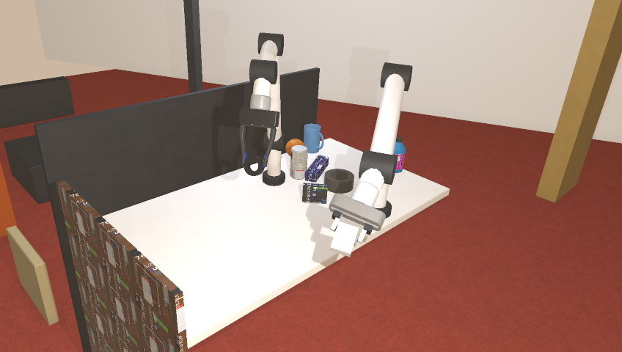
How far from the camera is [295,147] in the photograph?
188.5 cm

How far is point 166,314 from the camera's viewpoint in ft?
3.680

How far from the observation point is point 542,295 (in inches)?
95.55

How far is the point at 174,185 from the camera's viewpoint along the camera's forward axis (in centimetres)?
188.9

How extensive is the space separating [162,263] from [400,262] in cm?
153.8

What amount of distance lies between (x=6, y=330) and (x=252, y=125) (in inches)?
59.10

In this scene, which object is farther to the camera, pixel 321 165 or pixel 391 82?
pixel 321 165

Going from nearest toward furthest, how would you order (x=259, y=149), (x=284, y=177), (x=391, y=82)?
(x=391, y=82) → (x=284, y=177) → (x=259, y=149)

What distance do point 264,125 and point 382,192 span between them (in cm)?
49.2

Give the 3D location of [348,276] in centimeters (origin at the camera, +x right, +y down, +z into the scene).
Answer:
(19.4, 51.3, 248.3)

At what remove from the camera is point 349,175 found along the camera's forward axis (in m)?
1.854

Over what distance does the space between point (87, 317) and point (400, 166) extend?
130.2 cm

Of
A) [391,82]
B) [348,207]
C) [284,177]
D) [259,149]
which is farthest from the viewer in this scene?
[259,149]

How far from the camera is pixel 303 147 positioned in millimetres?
1883

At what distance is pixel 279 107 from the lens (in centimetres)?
168.0

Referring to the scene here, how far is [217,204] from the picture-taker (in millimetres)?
1701

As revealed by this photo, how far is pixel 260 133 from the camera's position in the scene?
2.116 meters

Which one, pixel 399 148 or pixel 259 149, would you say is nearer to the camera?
pixel 399 148

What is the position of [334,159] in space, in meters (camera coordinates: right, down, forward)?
(0.103, -0.071, 2.092)

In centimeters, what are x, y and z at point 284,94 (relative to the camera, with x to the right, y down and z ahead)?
(-11.8, -36.1, 213.5)

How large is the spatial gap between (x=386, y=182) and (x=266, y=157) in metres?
0.367

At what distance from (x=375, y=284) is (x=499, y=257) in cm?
78.3
